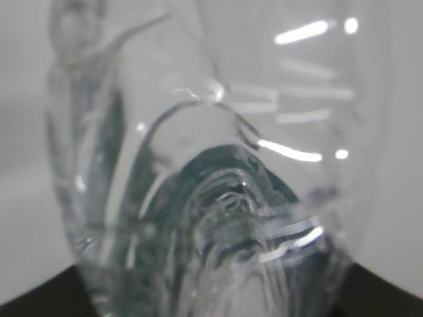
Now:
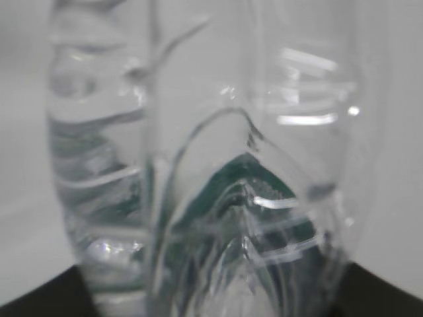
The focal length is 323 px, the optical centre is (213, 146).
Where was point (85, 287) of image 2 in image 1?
on the gripper
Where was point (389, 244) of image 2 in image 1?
out of view
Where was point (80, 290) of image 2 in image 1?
on the gripper
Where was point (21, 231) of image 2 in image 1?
hidden
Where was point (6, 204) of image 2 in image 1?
[62, 257]
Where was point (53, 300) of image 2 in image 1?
on the gripper
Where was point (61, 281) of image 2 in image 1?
on the gripper
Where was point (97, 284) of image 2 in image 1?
on the gripper
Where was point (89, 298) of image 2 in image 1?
on the gripper
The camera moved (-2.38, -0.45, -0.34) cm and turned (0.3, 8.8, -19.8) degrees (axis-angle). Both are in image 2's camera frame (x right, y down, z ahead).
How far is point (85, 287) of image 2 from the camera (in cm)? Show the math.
In image 1: it moves with the camera, so can't triangulate
Depth by eye: about 6.8 cm
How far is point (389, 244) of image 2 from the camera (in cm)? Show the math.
In image 1: out of view, so can't triangulate
Depth by eye: about 31.3 cm
